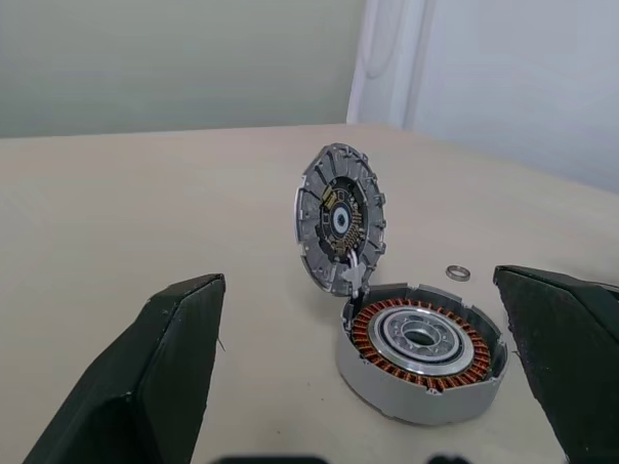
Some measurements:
### Checking: how far is pixel (x=150, y=324) from the housing at pixel (x=422, y=349)?
15.0 cm or so.

### Estimate the depth separation of pixel (x=447, y=43) relative to the housing at pixel (x=422, y=349).
Roughly 72.2 cm farther from the camera.

### Roughly how much farther back than pixel (x=166, y=359) is pixel (x=213, y=296)?
Just about 2.9 cm.

### Not the pixel distance, the real one: how far is pixel (x=213, y=296) from pixel (x=447, y=43)?
My estimate is 98.9 cm.

### Which one is deeper in the image, pixel (x=396, y=61) or pixel (x=467, y=424)?
Pixel (x=396, y=61) is farther.

